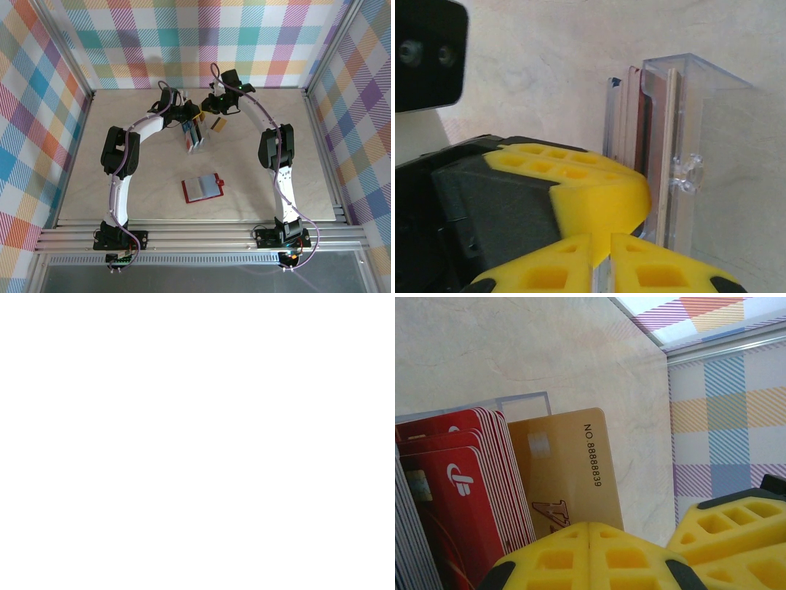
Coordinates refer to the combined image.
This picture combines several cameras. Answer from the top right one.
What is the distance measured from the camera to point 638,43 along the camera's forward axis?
0.797 feet

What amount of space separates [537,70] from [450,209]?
265 mm

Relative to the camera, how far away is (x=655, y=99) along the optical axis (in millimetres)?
125

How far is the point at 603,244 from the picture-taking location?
9.8 centimetres

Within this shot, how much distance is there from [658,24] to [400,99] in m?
0.20

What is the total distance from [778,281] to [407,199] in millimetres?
207

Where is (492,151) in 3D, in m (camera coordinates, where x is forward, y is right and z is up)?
(0.117, -0.040, -0.002)

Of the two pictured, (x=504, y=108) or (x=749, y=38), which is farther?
(x=504, y=108)

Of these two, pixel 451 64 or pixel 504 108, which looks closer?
pixel 451 64

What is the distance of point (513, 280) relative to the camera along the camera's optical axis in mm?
65

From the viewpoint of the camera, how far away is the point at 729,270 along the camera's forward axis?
0.647 ft

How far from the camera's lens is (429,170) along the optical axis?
108mm

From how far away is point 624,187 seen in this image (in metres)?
0.10

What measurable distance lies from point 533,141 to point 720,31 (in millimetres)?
154

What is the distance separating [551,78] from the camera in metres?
0.33

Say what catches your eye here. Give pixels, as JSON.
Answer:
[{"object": "rack", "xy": [694, 110]}]

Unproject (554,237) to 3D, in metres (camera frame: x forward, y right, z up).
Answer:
(0.094, -0.012, -0.030)

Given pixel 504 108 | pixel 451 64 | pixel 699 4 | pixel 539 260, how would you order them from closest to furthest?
pixel 539 260 < pixel 451 64 < pixel 699 4 < pixel 504 108
